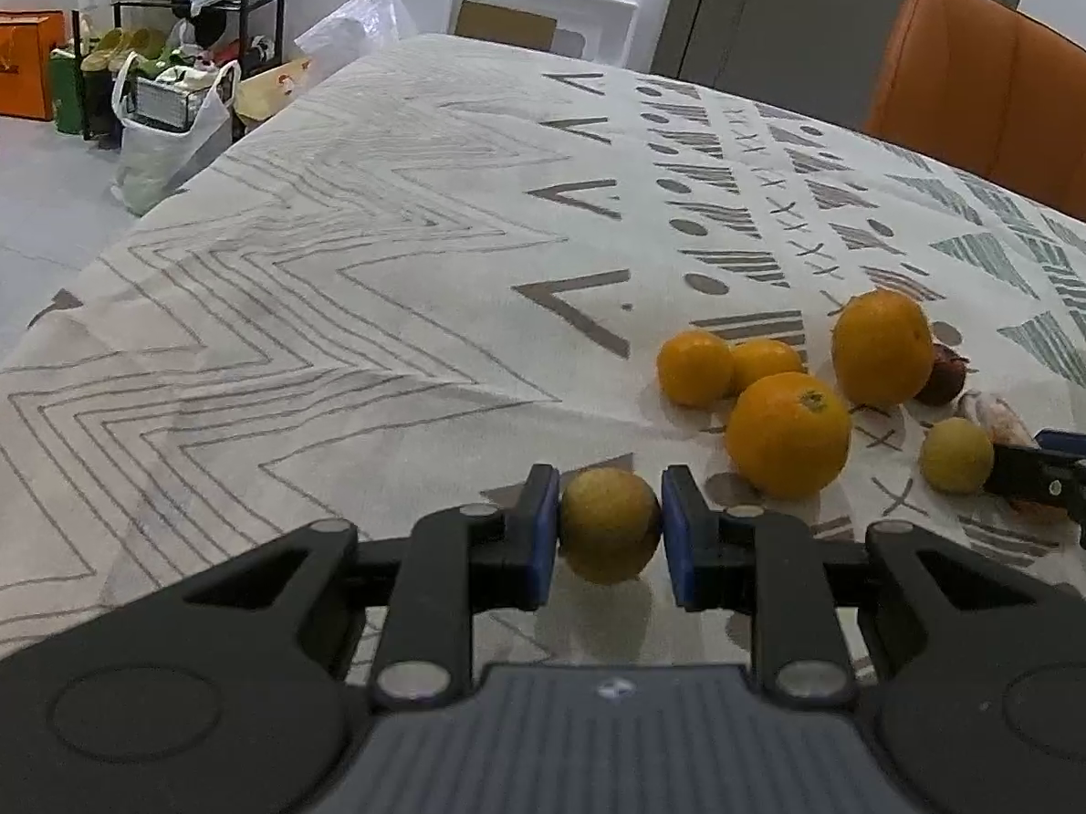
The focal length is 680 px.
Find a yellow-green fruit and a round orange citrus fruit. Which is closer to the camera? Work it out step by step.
Yellow-green fruit: pixel (608, 507), depth ≈ 13.0 cm
Round orange citrus fruit: pixel (790, 429), depth ≈ 18.6 cm
Comparison: 13.0 < 18.6
Closer: yellow-green fruit
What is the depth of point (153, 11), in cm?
140.3
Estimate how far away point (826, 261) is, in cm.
31.1
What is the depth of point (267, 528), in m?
0.147
